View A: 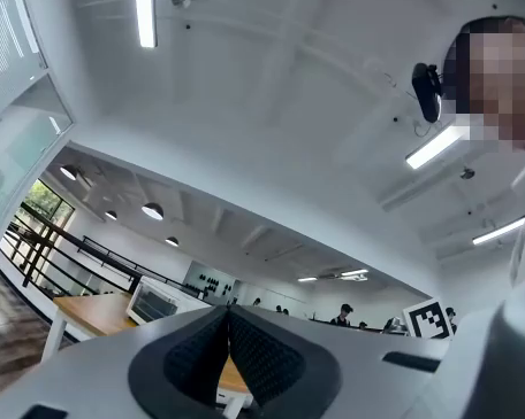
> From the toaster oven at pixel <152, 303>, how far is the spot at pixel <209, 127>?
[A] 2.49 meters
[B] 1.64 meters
[A]
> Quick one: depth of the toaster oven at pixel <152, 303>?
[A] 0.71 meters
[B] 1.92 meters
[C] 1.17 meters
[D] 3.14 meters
[A]
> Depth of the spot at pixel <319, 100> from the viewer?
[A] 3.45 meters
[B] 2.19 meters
[B]
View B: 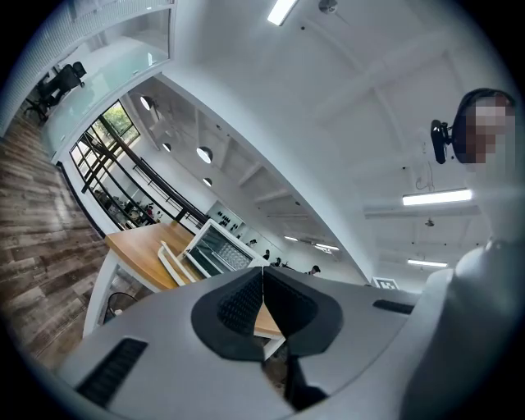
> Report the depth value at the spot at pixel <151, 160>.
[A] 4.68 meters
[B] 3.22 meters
[A]
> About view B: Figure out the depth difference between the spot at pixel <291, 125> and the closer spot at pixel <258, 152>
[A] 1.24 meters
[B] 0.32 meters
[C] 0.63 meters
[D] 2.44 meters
[B]
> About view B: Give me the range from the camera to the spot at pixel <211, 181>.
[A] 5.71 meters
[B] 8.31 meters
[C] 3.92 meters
[A]
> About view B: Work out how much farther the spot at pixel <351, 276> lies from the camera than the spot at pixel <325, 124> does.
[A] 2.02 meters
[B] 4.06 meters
[A]
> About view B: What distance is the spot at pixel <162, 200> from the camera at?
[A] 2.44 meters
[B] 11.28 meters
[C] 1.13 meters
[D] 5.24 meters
[D]
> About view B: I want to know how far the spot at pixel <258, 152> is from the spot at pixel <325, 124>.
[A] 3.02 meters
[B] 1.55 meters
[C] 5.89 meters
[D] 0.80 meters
[B]
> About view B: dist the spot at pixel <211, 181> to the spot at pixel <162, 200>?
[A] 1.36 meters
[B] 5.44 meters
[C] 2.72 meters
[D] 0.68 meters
[C]
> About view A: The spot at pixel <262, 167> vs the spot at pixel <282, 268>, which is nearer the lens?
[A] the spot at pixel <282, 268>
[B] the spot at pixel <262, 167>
[B]
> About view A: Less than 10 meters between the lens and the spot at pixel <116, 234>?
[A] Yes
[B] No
[A]
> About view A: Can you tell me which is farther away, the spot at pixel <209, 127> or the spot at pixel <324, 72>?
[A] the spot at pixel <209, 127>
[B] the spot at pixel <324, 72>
[A]
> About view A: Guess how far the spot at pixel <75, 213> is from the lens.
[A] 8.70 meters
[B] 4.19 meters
[B]
